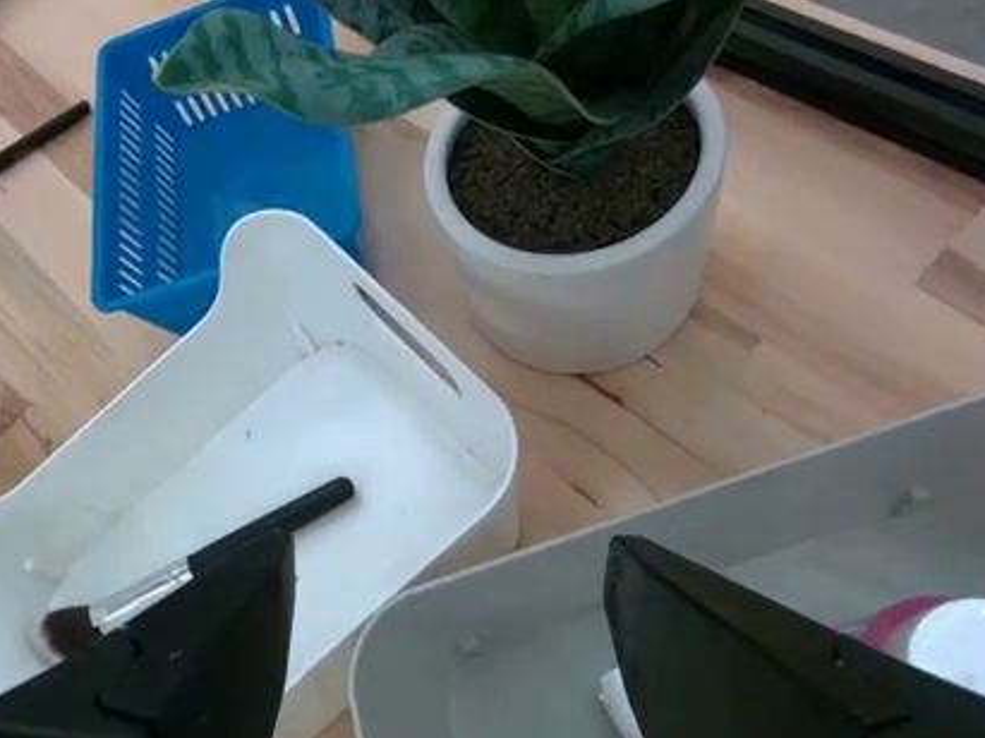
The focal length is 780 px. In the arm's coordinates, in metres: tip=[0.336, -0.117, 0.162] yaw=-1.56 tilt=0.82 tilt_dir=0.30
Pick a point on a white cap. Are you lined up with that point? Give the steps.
White cap: at (955, 657)
Where the gripper would land if it went straight down: (561, 690)
Offset right in the picture ≈ 0.082 m
Offset up in the picture ≈ -0.007 m, ignoring height (the point only appears above the landing spot because of the viewpoint)
Picture right, in the arm's axes = (cos(yaw), sin(yaw)) = (cos(-1.56), sin(-1.56)) = (0.011, -1.000)
Picture up, in the arm's axes = (-sin(yaw), cos(yaw)) = (1.000, 0.011)
Move = offset right × picture right + offset up × picture up = 0.082 × (0.011, -1.000) + (-0.007) × (1.000, 0.011) = (-0.006, -0.082) m
Target = tip + move = (0.336, -0.117) + (-0.006, -0.082) = (0.330, -0.199) m
Distance to move = √((-0.006)² + (-0.082)²) = 0.082 m
Lined up (within 0.02 m)? 0.082 ≥ 0.02, so no
